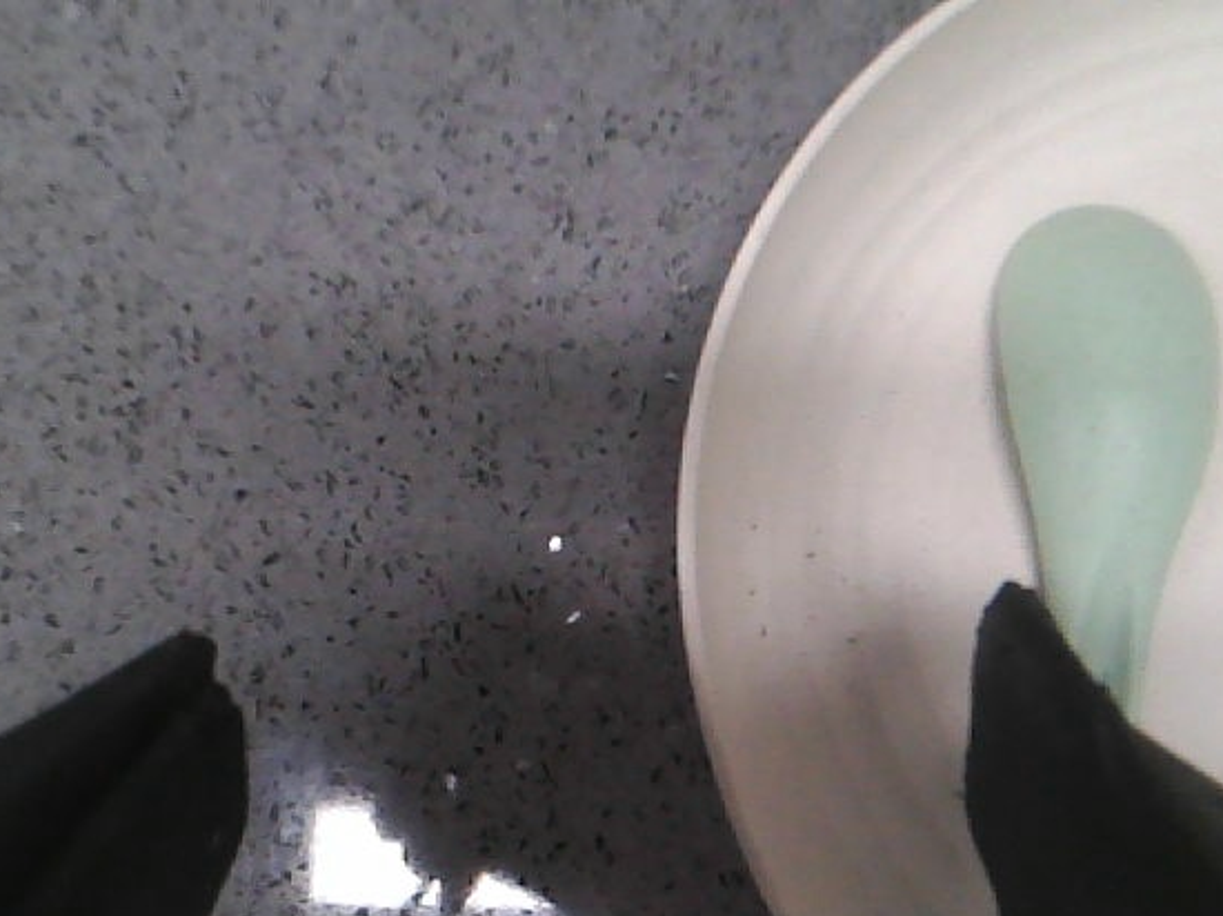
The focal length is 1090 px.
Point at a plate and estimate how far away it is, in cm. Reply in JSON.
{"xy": [854, 510], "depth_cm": 19.4}
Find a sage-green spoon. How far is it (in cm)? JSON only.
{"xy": [1106, 327], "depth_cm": 18.5}
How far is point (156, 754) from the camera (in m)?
0.085
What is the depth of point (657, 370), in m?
0.202
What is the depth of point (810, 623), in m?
0.187
